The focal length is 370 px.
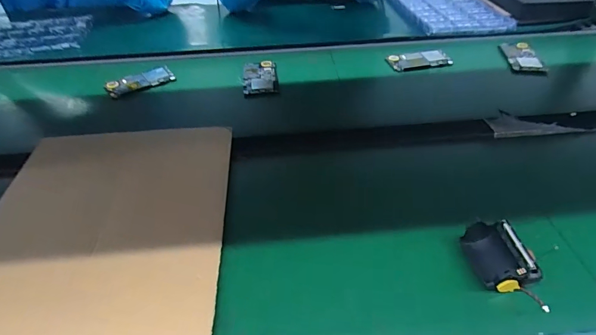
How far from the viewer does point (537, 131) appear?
0.579 metres

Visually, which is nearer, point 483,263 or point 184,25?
point 483,263

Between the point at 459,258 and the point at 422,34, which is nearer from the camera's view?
the point at 459,258

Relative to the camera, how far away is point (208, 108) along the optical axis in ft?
2.182

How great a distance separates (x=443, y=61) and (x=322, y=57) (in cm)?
24.6

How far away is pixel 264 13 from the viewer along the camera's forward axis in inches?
37.75

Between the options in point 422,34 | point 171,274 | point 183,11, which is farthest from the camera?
point 183,11

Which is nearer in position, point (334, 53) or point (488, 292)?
point (488, 292)

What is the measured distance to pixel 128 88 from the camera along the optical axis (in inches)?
26.82

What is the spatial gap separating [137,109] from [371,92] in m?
0.442

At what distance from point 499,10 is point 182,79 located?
0.769 meters

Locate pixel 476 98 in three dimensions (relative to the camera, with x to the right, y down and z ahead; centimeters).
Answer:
(36.6, -14.1, 75.6)

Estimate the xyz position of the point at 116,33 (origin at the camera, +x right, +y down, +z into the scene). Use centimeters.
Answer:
(-43.7, -32.2, 88.9)

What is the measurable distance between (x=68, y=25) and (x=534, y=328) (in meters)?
1.057

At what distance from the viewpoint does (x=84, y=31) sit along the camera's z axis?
861 mm

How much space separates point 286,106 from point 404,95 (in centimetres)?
24.9

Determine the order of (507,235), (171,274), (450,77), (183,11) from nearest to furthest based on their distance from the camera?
1. (507,235)
2. (171,274)
3. (450,77)
4. (183,11)

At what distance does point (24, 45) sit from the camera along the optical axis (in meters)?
0.798

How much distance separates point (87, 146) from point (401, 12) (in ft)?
2.642

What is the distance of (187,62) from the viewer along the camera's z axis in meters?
0.761

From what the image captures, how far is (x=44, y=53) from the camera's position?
78.8cm

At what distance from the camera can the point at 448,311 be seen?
1.274 ft

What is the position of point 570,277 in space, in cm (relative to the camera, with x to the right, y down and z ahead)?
(28.3, 11.4, 38.4)
